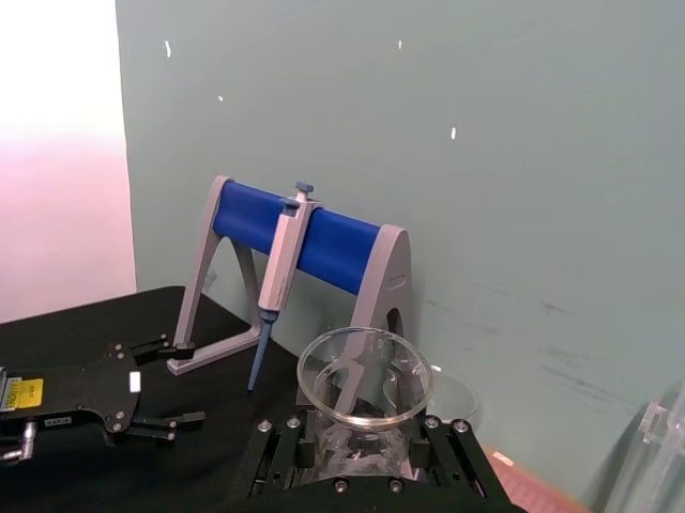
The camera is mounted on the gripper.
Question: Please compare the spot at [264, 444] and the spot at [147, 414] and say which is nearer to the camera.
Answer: The nearer to the camera, of the spot at [264, 444] and the spot at [147, 414], is the spot at [264, 444].

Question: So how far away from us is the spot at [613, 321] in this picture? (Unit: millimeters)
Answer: Measured from the camera, the spot at [613, 321] is 350 millimeters away.

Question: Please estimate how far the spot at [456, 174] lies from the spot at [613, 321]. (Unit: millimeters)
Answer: Straight-line distance, the spot at [456, 174] to the spot at [613, 321]: 192 millimeters.

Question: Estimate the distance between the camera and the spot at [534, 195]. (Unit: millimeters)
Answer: Relative to the camera, the spot at [534, 195] sits at a depth of 376 millimeters.

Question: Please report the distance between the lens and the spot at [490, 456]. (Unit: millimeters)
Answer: Seen from the camera, the spot at [490, 456] lies at a depth of 423 millimeters.

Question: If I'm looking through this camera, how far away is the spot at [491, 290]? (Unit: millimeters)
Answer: The spot at [491, 290] sits 421 millimeters from the camera.

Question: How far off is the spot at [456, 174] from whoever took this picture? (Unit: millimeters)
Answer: The z-distance from the camera to the spot at [456, 174] is 424 millimeters.

